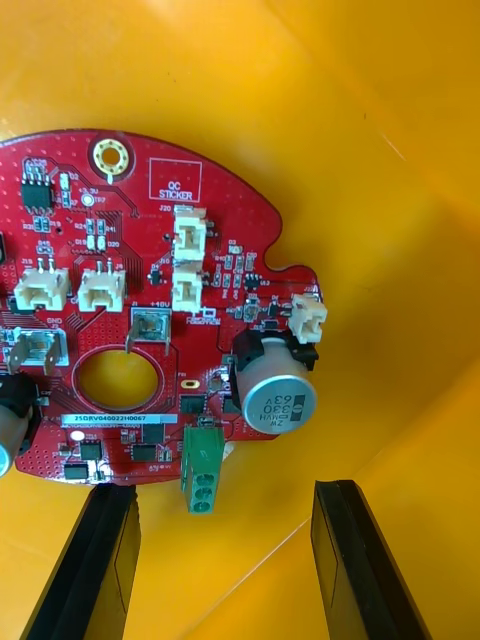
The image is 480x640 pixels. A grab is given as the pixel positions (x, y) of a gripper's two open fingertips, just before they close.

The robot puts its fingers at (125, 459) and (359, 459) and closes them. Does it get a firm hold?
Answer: No

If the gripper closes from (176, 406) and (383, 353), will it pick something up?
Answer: Yes

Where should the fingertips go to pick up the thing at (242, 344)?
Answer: [[205, 341], [326, 384]]

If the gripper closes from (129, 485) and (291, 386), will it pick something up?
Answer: No

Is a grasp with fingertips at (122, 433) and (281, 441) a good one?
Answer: Yes

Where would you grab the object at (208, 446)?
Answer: [[139, 454], [257, 459]]

